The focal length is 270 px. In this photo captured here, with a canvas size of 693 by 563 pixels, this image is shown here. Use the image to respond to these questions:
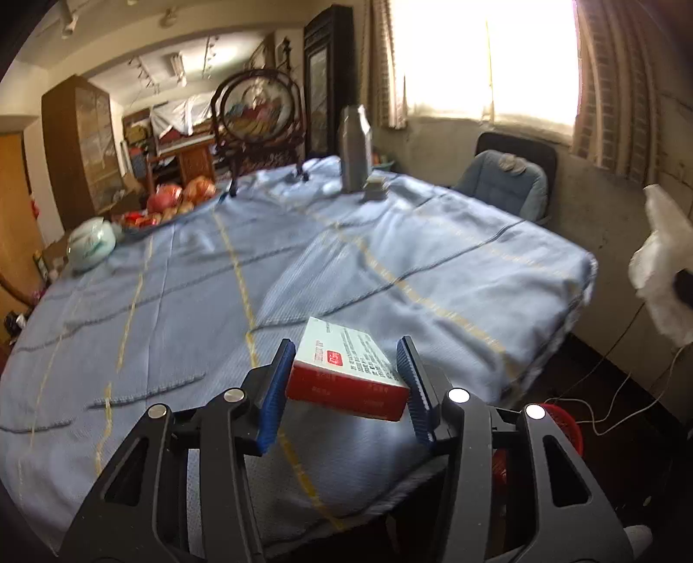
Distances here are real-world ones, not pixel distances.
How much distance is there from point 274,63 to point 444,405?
3802 millimetres

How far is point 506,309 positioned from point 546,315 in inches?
1.72

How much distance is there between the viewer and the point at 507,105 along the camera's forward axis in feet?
2.71

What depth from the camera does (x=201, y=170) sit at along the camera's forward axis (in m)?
1.14

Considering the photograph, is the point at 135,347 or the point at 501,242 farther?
the point at 501,242

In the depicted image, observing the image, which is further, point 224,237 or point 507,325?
point 224,237

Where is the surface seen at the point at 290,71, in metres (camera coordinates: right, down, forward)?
(-0.565, -2.029, 1.997)

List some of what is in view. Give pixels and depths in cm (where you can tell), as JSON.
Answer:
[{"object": "blue padded chair", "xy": [506, 182], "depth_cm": 88.9}, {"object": "framed round screen", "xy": [260, 108], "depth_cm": 59.6}, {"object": "blue cloth", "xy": [390, 260], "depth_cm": 30.7}, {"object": "steel flask", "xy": [355, 149], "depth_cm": 51.3}, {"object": "pale jar", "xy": [91, 249]}, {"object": "paper towel", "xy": [662, 277]}]

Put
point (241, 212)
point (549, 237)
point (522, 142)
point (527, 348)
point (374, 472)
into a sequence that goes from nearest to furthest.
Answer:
point (374, 472) → point (527, 348) → point (549, 237) → point (241, 212) → point (522, 142)

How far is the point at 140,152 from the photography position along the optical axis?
11.137 feet

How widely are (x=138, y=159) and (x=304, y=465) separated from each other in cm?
553.0

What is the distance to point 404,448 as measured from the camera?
12.4 cm

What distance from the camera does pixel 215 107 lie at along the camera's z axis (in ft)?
1.79

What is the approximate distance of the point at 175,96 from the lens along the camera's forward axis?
10.229 ft

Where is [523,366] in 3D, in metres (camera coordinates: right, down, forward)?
(0.131, 0.066, 0.161)

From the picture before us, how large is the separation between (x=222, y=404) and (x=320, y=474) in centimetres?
8.0

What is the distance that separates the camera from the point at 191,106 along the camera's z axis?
350.6 cm

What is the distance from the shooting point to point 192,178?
1.14 metres
